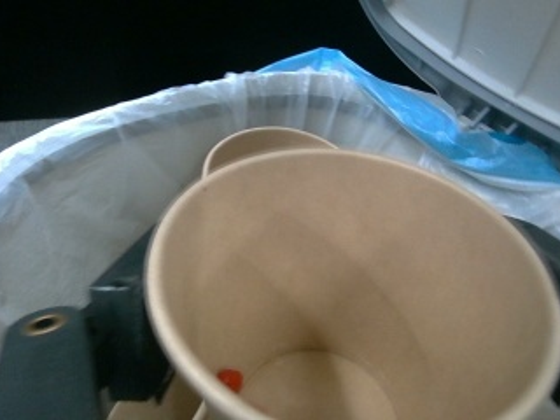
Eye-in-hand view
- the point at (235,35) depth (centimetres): 71
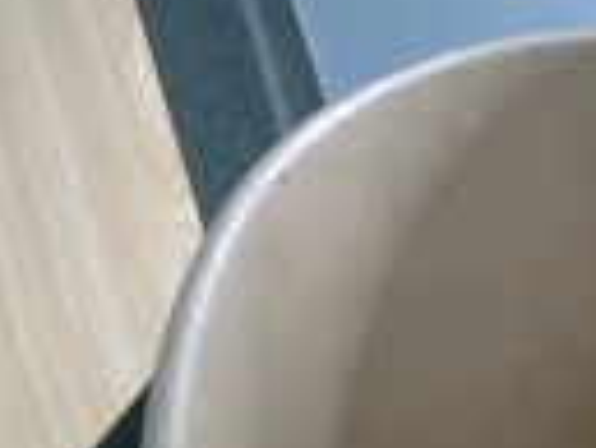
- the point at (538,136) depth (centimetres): 10
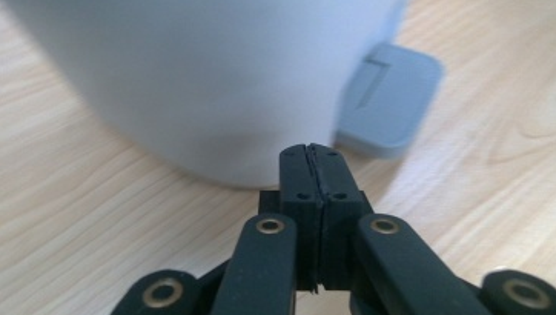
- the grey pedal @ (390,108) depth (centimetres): 16
